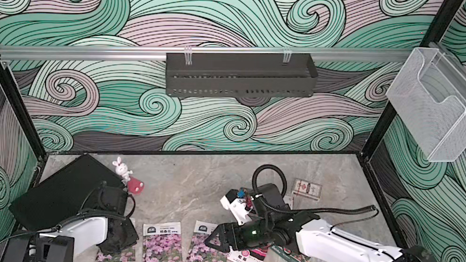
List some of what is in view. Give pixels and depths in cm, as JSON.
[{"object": "mixed daisy flower seed packet", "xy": [296, 260], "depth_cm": 95.8}, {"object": "pink mushroom toy", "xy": [136, 186], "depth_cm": 111.7}, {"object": "white rabbit figurine", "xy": [121, 169], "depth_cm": 108.8}]
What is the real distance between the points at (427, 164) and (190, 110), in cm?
71.4
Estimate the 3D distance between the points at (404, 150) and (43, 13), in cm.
111.8
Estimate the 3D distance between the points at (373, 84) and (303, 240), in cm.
69.9
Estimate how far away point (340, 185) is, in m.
1.152
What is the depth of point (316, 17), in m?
0.912
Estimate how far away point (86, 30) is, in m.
0.941
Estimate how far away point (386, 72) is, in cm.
103.6
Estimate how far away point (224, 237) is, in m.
0.785
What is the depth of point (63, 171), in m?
1.095
